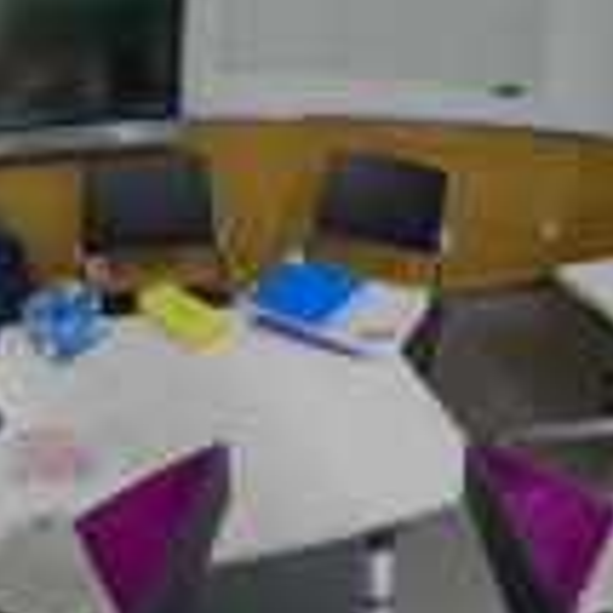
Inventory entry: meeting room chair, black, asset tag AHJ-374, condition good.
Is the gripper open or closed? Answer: The gripper is open.
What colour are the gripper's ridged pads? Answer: Purple or magenta.
Camera distance of the spot at (312, 295)? Answer: approx. 0.95 metres
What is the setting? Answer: It looks like a classroom or meeting room with tables, chairs and a whiteboard.
Give me the depth of the white table at (312, 426). Answer: approx. 0.70 metres
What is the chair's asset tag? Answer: The chair's asset tag is AHJ-374.
